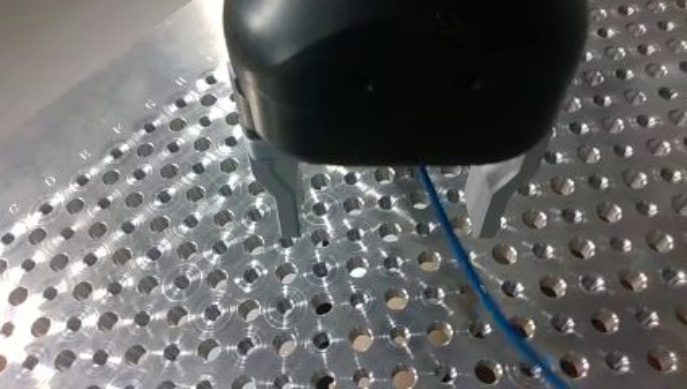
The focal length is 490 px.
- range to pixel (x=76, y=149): 10 inches
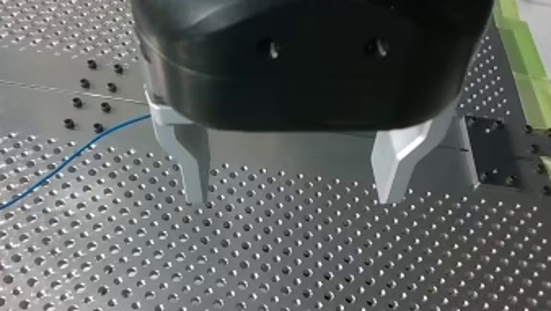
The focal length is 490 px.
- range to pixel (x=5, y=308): 16 inches
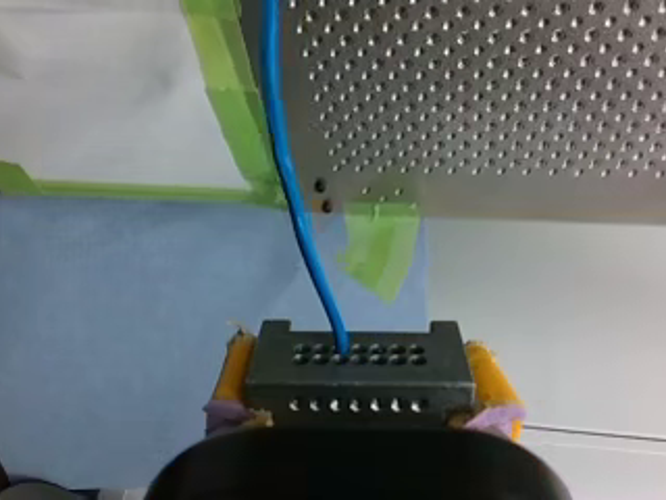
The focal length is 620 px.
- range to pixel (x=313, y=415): 4 inches
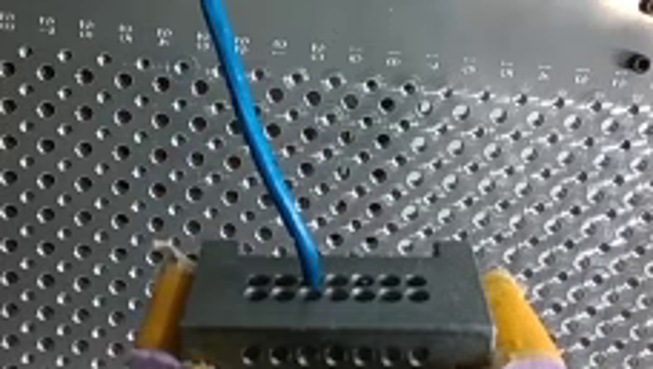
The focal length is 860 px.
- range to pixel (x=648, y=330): 20 inches
